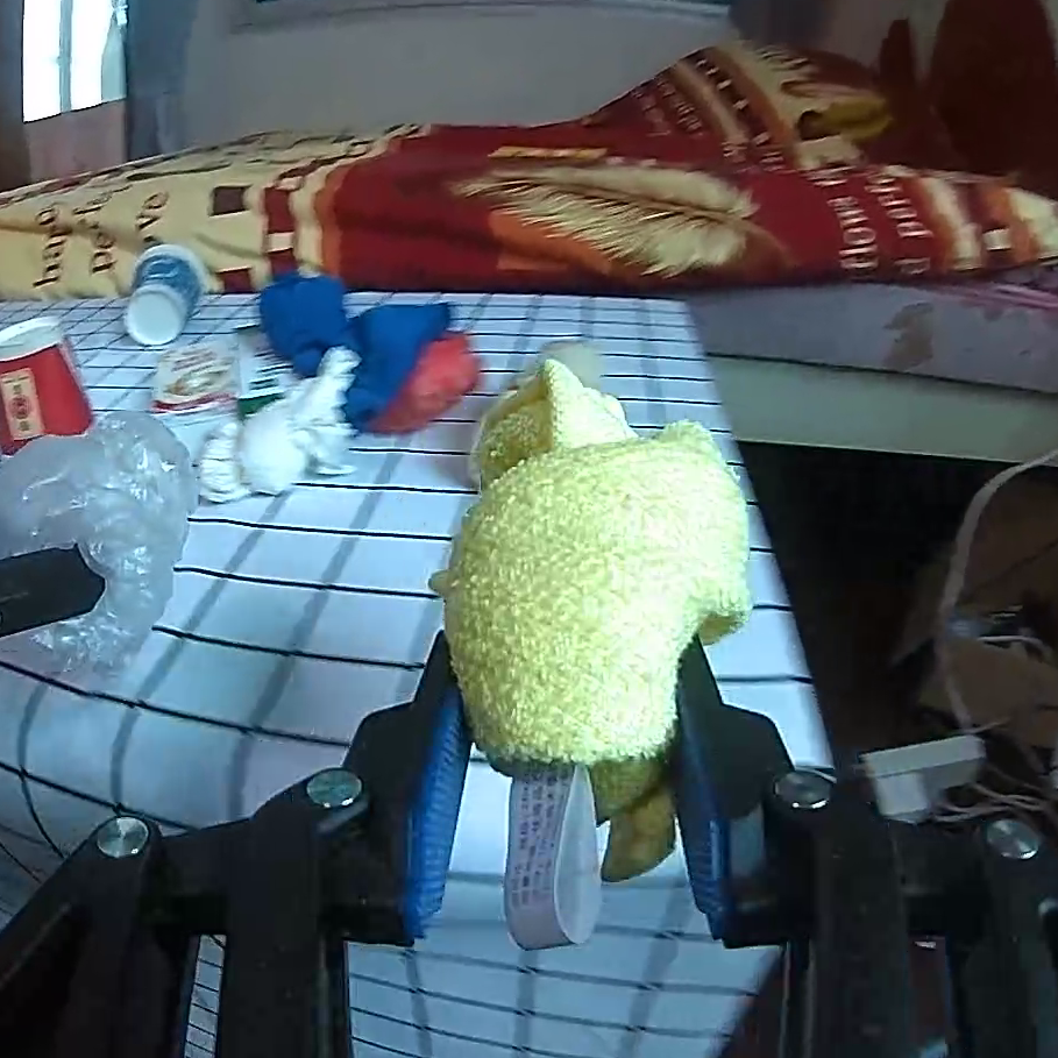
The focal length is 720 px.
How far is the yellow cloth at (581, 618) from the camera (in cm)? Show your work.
Real size ≈ 3.6 cm
Edges: (441, 572), (681, 651)
Size in pixels = √((681 - 441)² + (651 - 572)²) = 253 px
Depth = focal length × real size / size in pixels = 720 × 3.6 / 253 = 10.2 cm
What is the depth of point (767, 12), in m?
1.67
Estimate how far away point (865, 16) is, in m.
1.65
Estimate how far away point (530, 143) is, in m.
1.00
